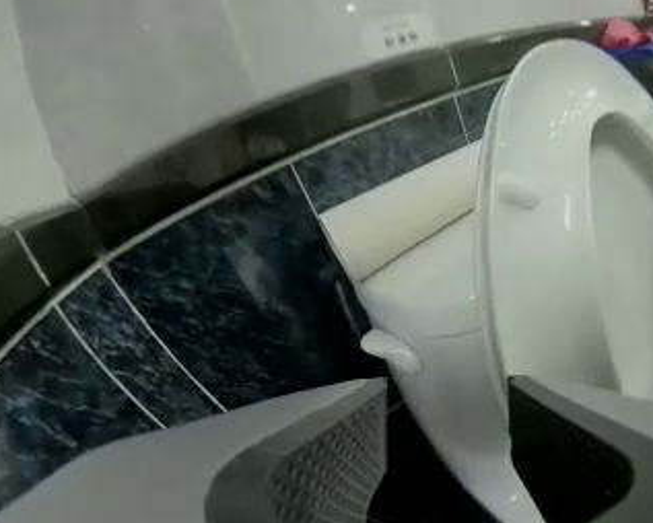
Let me know whether the seat at column 518, row 219 is farther from the camera than 8cm.
Answer:
yes
Let me know whether the point at column 404, row 340 is farther from the camera than 50cm.
Answer:
no
Let me know whether the point at column 221, row 291 is farther from the camera than 20cm.
Answer:
yes
Let me know whether the point at column 283, row 21 is farther from the camera than 60cm.
Answer:
no
Let me know whether the point at column 336, row 153 is farther from the camera than 20cm.
Answer:
yes
Let me know whether the point at column 268, row 83 is farther from the camera than 10cm.
Answer:
yes
Can you tell how far the point at column 392, row 182 is from the camera? A rough figure will do. Tell me briefly.
Answer:
Roughly 34cm from the viewpoint.
Along the viewing direction, how far away is the point at column 480, row 25? A rough figure will do. Tell me briefly.
Answer:
Estimated at 33cm.
